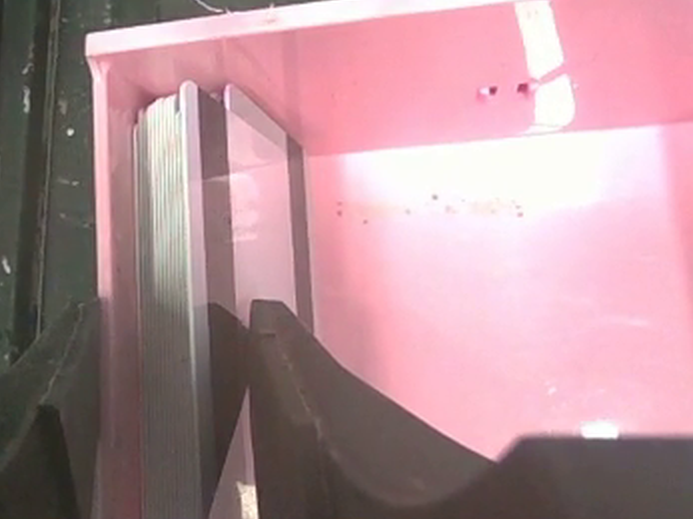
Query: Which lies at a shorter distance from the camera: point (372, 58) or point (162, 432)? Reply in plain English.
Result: That's point (162, 432).
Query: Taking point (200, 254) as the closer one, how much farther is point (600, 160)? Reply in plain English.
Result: My estimate is 73 millimeters.
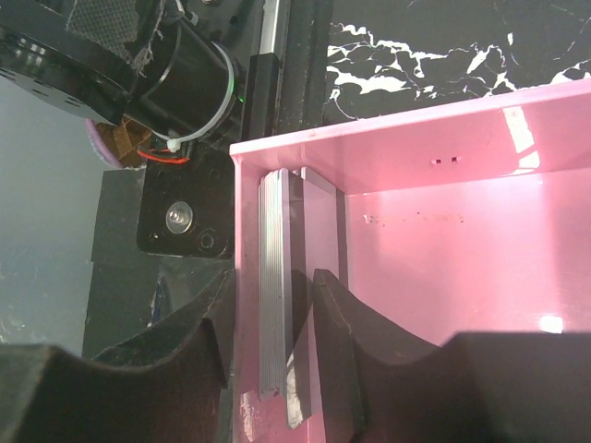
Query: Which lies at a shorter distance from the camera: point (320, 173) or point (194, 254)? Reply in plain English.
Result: That's point (320, 173).
